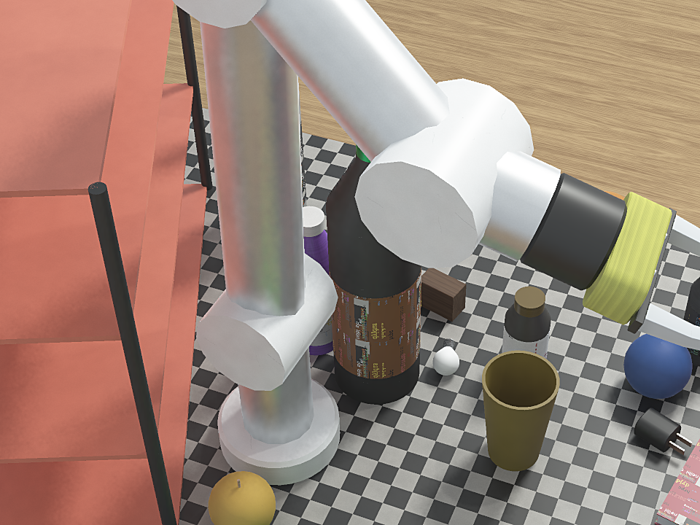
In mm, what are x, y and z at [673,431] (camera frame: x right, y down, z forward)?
(311, 162, 1266)

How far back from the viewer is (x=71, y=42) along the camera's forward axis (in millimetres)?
1014

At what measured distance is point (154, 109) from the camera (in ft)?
3.913

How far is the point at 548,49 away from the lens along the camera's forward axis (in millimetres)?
3067

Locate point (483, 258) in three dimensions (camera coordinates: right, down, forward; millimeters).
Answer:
(149, -4, 1475)

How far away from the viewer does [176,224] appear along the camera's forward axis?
130.1cm

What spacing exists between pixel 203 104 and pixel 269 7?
2105mm

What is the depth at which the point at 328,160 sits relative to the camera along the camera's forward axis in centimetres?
160.1

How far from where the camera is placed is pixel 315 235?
127.5cm

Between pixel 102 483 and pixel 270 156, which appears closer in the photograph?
pixel 270 156

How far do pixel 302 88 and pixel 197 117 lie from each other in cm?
151.5

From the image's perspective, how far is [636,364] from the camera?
50.88 inches

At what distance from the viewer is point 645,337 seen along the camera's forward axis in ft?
4.279

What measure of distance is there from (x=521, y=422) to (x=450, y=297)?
0.219 meters

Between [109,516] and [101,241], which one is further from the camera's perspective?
[109,516]

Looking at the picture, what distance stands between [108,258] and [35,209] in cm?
19.7

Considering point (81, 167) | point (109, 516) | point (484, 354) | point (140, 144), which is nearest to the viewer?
point (81, 167)
